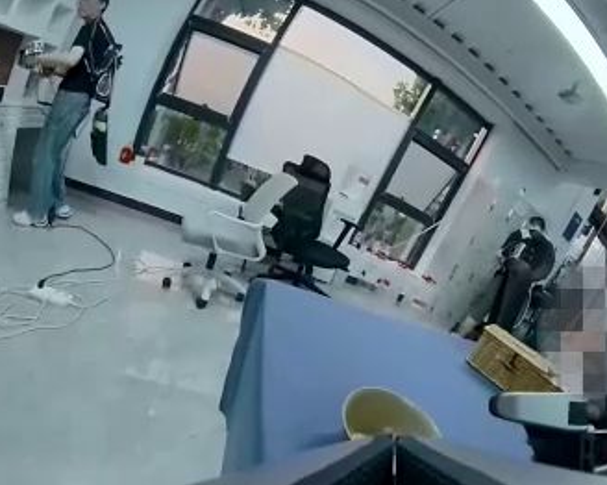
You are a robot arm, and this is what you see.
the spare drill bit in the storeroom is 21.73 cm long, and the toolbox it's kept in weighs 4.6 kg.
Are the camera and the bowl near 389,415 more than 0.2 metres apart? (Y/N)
Y.
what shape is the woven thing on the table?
it's roughly rectangular, like a box.
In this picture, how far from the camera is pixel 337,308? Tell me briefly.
Approximately 0.59 metres.
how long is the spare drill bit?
the spare drill bit is 21.73 cm long.
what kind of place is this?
it looks like an indoor workspace or lab with big windows and a shiny pale floor.
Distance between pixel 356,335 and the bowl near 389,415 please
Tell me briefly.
Roughly 0.23 metres in a straight line.
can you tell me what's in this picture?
a tilted view of a room with a blue-covered table holding a bowl and a wicker basket, some office chairs by the windows, cables on the floor and two people in the background.
